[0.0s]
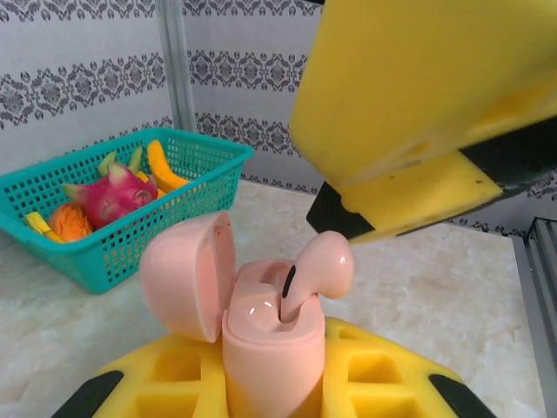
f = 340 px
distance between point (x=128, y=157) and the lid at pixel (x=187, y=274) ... 26 inches
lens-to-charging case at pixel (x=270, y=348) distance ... 2 inches
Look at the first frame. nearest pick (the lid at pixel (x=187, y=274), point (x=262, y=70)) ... the lid at pixel (x=187, y=274)
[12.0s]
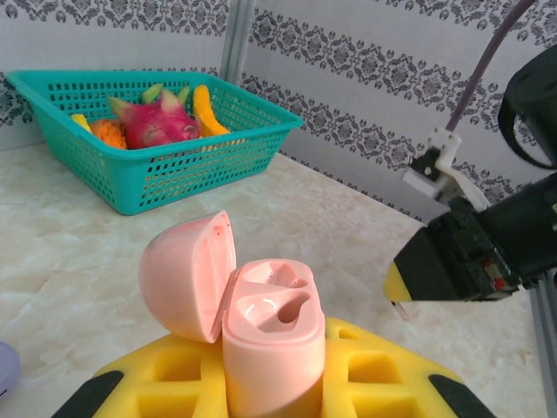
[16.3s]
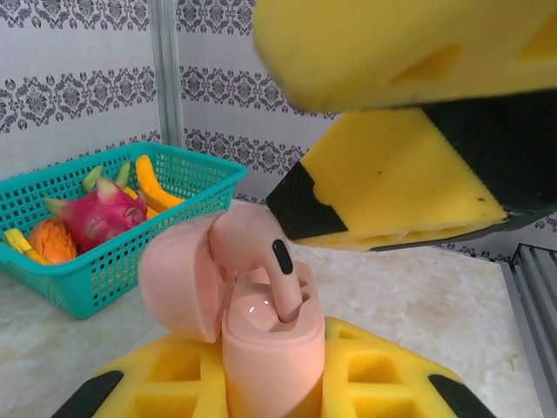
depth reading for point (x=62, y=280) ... 13 inches
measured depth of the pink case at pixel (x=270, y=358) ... 2 inches
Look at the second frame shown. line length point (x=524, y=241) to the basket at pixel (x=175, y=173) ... 14 inches
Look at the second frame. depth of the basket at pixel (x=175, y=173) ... 17 inches
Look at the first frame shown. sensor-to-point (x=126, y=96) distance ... 26 inches
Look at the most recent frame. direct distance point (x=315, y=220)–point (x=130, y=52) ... 27 inches
